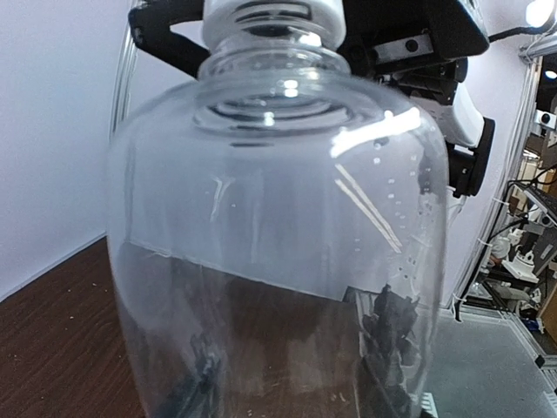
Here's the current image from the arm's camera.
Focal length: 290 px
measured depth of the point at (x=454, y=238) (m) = 0.657
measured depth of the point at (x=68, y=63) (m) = 0.456
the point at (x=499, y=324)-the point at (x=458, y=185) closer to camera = point at (x=458, y=185)
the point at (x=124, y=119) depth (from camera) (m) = 0.694
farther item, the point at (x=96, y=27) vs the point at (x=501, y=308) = point at (x=501, y=308)
